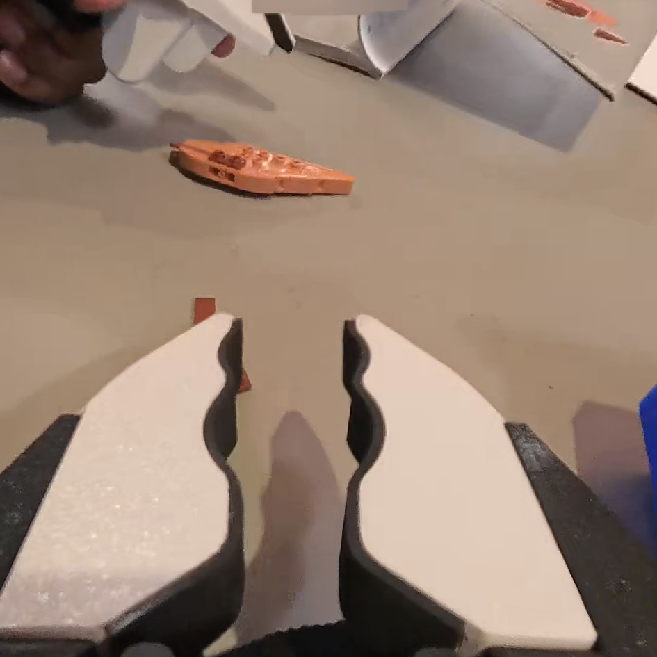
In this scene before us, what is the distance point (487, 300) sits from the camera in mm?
244

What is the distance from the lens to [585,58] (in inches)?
11.58

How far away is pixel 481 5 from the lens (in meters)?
0.431

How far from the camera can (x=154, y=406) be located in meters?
0.094

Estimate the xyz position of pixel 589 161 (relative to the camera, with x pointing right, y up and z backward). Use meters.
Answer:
(0.140, 0.087, -0.319)

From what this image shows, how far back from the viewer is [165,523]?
0.237 feet

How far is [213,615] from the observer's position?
0.070 metres

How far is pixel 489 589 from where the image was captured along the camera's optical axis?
0.068 metres

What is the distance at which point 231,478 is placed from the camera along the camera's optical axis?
80 millimetres

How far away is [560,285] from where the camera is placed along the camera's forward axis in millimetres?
255
